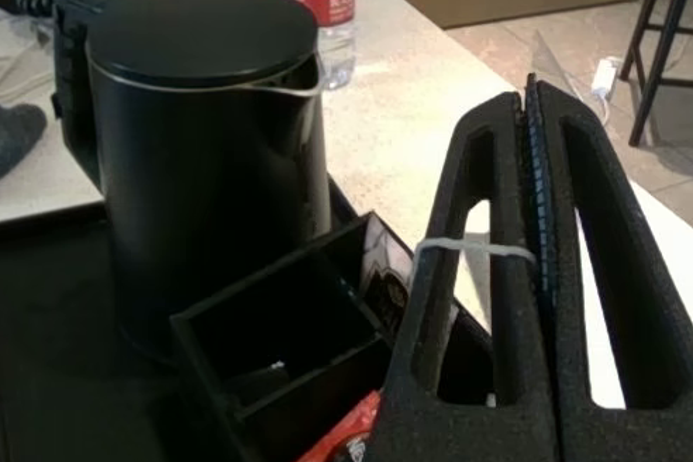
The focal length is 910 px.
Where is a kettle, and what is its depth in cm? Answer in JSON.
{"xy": [206, 138], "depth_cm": 44.6}
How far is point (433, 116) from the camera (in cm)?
77.6
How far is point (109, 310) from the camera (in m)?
0.55
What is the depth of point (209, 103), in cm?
43.5
